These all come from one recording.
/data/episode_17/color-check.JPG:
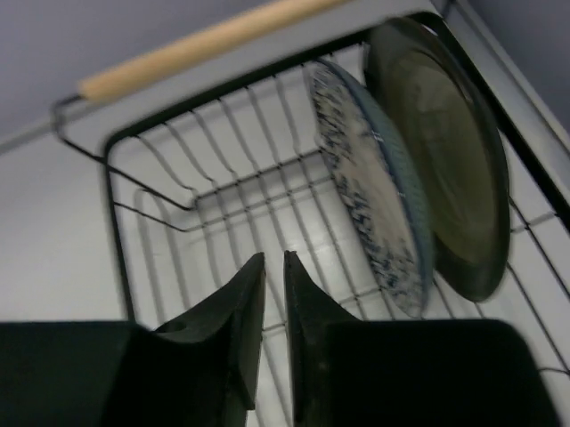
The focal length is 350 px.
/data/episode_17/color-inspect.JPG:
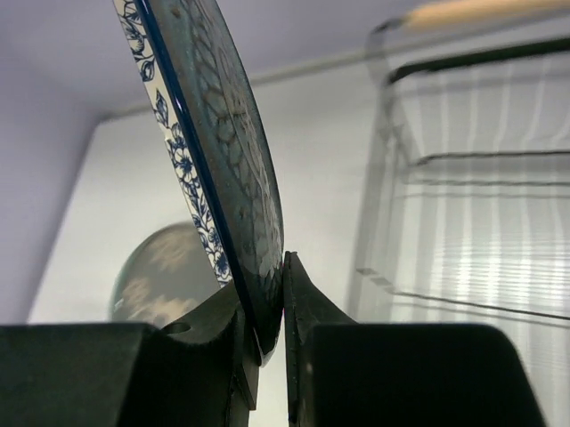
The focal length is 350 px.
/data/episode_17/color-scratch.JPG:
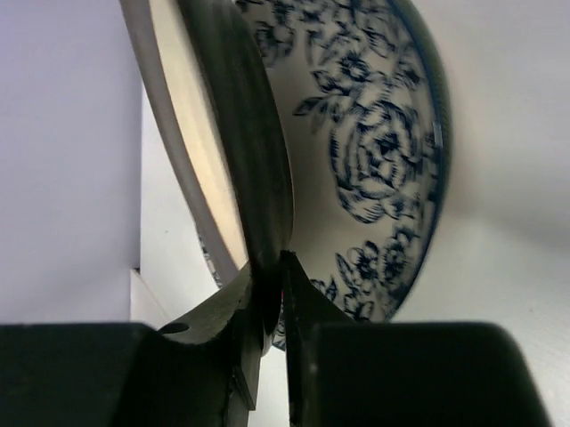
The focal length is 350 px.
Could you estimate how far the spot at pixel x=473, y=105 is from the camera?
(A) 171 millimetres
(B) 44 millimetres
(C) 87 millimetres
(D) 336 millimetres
(A) 171 millimetres
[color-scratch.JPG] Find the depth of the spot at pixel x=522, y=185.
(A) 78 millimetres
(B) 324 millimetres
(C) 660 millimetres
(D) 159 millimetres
(D) 159 millimetres
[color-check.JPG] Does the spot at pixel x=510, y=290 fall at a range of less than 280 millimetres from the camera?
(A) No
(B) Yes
(A) No
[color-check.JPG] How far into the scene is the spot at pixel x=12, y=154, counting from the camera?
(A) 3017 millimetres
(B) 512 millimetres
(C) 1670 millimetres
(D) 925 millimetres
(B) 512 millimetres
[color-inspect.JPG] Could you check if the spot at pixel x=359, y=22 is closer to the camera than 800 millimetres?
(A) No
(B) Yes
(B) Yes
